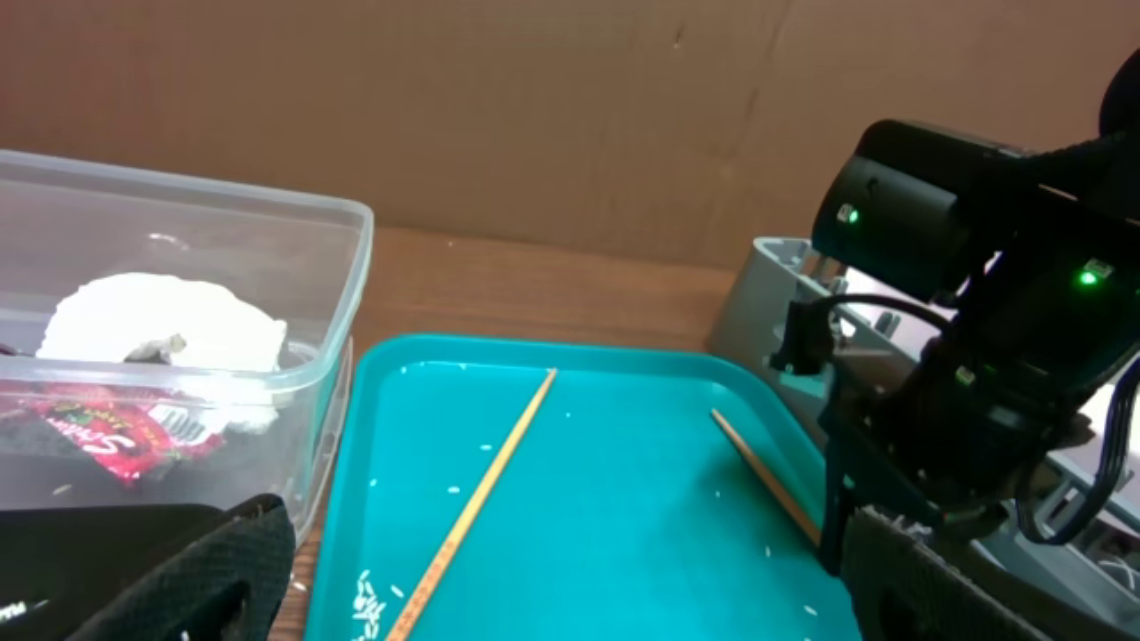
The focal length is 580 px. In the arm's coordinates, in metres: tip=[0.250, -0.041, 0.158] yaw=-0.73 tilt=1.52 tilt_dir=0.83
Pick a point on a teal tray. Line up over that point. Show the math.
Teal tray: at (635, 542)
Where the gripper would land: below the image
Error right in the image ≈ 0.073 m
Error up in the image ≈ 0.145 m
Image right, in the arm's axes = (cos(yaw), sin(yaw)) = (cos(-0.73), sin(-0.73)) = (0.745, -0.667)
Image up, in the arm's axes = (-sin(yaw), cos(yaw)) = (0.667, 0.745)
Move = error right × image right + error up × image up = 0.073 × (0.745, -0.667) + 0.145 × (0.667, 0.745) = (0.151, 0.059) m
Target = tip + move = (0.250, -0.041) + (0.151, 0.059) = (0.401, 0.018) m
Distance to move = √(0.151² + 0.059²) = 0.162 m
Lined up to begin with (within 0.02 m)? 0.162 ≥ 0.02, so no
